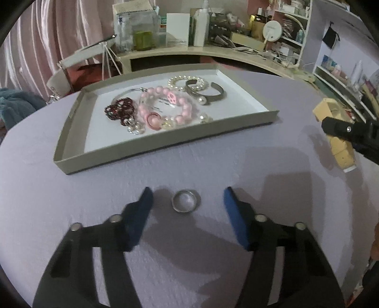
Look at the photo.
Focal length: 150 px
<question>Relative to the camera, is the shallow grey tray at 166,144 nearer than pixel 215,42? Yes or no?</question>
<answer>yes</answer>
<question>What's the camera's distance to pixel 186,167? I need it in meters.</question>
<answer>The depth is 0.143 m.</answer>
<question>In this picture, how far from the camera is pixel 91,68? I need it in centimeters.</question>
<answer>Approximately 51.3 cm.</answer>
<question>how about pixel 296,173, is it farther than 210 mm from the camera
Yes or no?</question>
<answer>no</answer>
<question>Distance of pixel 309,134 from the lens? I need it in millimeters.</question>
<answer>193 mm from the camera.</answer>
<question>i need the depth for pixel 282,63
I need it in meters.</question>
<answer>It's 0.576 m away.</answer>
